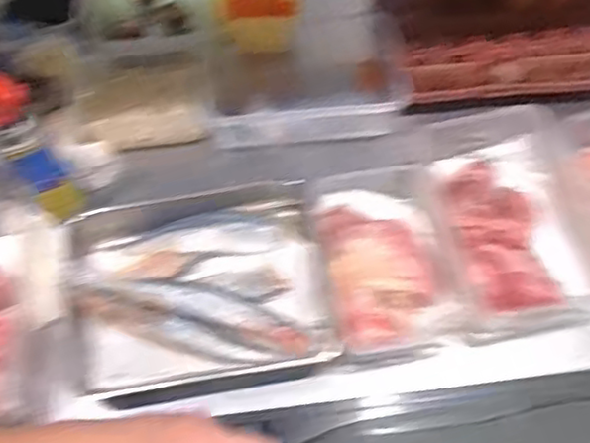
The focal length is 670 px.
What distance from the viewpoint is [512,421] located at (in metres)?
1.314

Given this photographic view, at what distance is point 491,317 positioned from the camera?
2.348 feet

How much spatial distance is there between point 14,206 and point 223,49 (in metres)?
0.357

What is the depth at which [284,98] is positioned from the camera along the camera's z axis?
99.1 cm

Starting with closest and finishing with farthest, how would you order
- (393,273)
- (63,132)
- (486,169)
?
(393,273) → (486,169) → (63,132)

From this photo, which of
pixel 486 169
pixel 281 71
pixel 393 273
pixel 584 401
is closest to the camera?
pixel 393 273

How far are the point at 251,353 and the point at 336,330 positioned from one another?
0.100m

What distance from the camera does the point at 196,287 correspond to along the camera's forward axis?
0.778 metres

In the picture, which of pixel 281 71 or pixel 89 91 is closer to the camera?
pixel 89 91

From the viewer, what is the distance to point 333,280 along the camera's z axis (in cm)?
75.4

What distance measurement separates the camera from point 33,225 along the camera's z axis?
855 millimetres

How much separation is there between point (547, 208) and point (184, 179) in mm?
460

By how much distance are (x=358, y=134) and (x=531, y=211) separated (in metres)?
0.243

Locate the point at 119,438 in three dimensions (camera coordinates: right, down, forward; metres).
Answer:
(-0.115, 0.142, 0.443)

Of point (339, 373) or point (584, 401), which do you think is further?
point (584, 401)

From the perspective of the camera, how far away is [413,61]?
33.41 inches

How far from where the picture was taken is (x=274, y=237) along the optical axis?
0.821m

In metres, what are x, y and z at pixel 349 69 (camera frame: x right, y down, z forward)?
(0.082, -0.227, 1.007)

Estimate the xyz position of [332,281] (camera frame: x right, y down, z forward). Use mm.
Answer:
(42, 68, 754)

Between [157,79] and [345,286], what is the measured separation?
417 millimetres

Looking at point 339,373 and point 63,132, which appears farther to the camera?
point 63,132

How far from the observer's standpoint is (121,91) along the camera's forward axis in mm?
944

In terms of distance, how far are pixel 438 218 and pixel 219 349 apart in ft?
0.977
